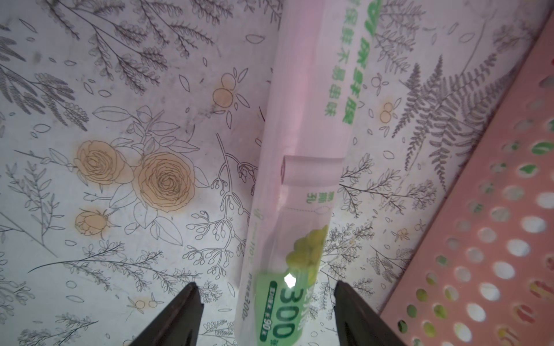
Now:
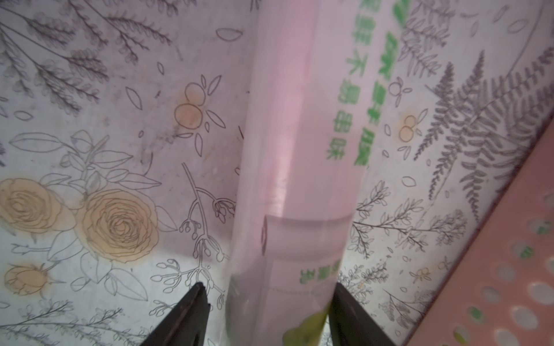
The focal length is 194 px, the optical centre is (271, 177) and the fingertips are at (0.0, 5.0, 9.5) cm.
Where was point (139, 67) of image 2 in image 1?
[189, 60]
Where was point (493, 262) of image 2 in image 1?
[455, 219]
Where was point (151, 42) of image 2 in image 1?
[199, 43]
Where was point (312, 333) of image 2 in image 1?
[315, 246]
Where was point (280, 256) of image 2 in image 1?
[294, 183]
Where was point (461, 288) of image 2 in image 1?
[432, 243]
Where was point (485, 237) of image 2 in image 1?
[450, 202]
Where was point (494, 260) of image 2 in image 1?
[456, 217]
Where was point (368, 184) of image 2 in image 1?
[356, 155]
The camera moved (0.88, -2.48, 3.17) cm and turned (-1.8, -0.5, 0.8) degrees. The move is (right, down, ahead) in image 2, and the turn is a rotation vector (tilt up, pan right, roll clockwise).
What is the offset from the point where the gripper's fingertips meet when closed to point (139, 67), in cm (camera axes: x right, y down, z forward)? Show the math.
Match in image 1: (189, 60)
Lens distortion: small
Corrected for the turn = (189, 60) rotated by (1.8, 0.5, -0.8) degrees = (188, 53)
Shift in x = 188 − 139 = 49 px
Pixels from centre = 188 − 271 = -83 px
Depth = (focal length × move right − pixels from centre × move ahead) ÷ shift = (194 × 0.88 − (-83) × 3.17) ÷ 49 = (170.72 − (-263.11)) ÷ 49 = 433.83 ÷ 49 = 8.9 cm
Right of the camera ≈ -6.0 cm
Down from the camera ≈ -4.8 cm
From the fingertips = (right, down, depth) − fingertips = (-6.0, -4.8, 8.9) − (0.0, 5.0, 9.5) = (-6.0, -9.8, -0.6) cm
Between the fingers? no
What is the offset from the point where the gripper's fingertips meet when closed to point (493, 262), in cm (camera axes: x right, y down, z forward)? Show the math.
Match in image 1: (455, 219)
Lens distortion: small
Corrected for the turn = (455, 219) rotated by (1.8, 0.5, -0.8) degrees = (458, 210)
Shift in y = 210 − 262 = -52 px
Pixels from centre = 210 − 177 = 33 px
Depth = (focal length × move down − pixels from centre × move ahead) ÷ shift = (194 × (-2.48) − 33 × 3.17) ÷ (-52) = (-481.12 − 104.61) ÷ (-52) = -585.73 ÷ (-52) = 11.3 cm
Right of the camera ≈ 13.0 cm
Down from the camera ≈ 4.6 cm
From the fingertips = (right, down, depth) − fingertips = (13.0, 4.6, 11.3) − (0.0, 5.0, 9.5) = (13.0, -0.4, 1.8) cm
Between the fingers? no
